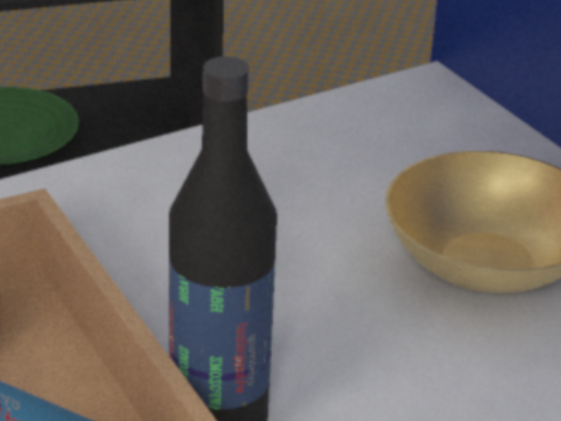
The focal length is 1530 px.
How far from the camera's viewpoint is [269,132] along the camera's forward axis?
60.36 inches

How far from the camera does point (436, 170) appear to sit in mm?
1397

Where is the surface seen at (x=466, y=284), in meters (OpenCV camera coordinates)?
(0.154, 0.061, 1.283)

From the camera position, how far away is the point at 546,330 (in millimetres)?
1280

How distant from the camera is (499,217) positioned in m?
1.400

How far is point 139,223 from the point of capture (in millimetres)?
1389

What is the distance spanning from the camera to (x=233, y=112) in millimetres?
1010

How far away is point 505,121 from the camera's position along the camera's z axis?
156.7 cm

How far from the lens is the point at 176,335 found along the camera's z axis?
110.2cm

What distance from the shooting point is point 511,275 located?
1255mm
